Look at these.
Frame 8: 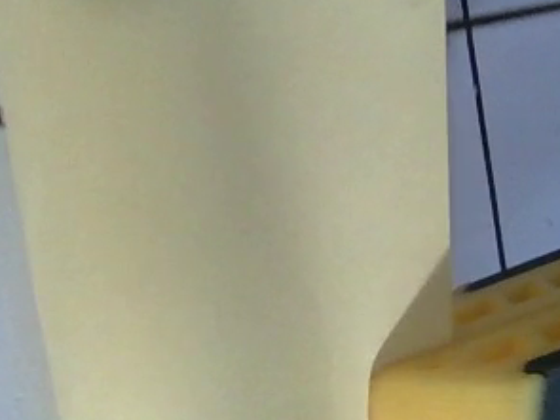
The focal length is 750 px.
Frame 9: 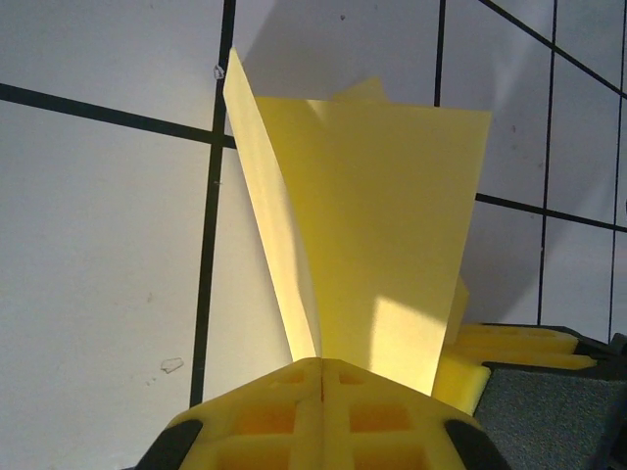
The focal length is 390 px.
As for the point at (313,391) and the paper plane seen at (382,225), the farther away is the paper plane seen at (382,225).
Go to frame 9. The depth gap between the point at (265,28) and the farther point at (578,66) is 12.0 cm.
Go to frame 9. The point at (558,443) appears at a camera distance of 11.2 cm.
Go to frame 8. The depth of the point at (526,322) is 15.9 cm.
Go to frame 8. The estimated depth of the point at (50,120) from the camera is 13.9 cm.
